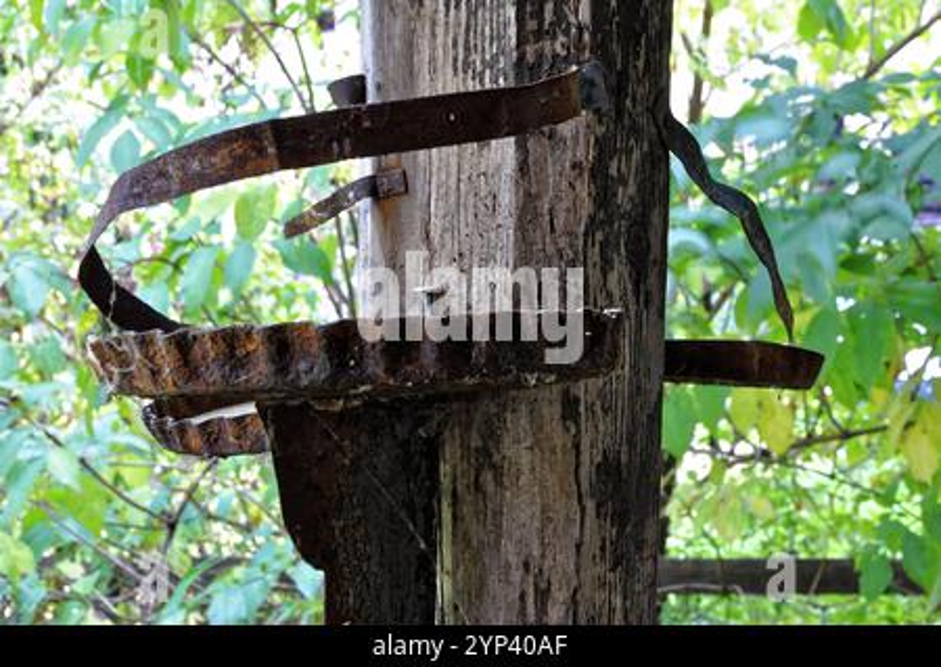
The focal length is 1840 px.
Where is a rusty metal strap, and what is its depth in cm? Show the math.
Position in the image: (323, 151)
Opposite edges: (88, 239), (599, 67)
Size in pixels = √((599 - 88)² + (239 - 67)²) = 539 px
Actual size ≈ 27.0 cm
Distance = focal length × actual size / size in pixels = 1840 × 27.0 / 539 = 92.2 cm
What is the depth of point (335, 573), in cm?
97.4
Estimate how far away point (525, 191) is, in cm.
99.1
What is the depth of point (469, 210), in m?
1.007
